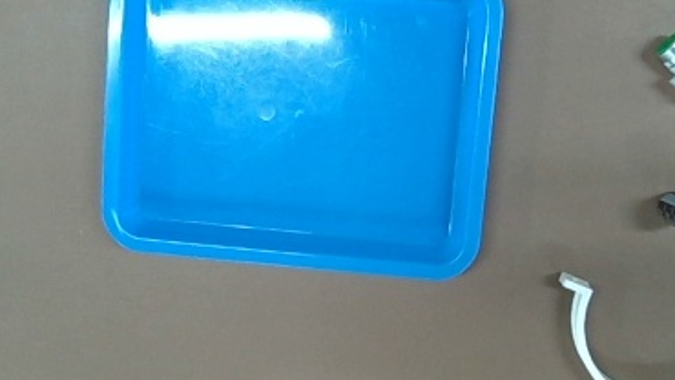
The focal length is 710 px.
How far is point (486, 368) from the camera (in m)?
0.647
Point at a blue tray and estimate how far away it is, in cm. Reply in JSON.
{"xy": [300, 103], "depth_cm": 62.8}
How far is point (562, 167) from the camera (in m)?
0.623
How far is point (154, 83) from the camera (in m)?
0.632
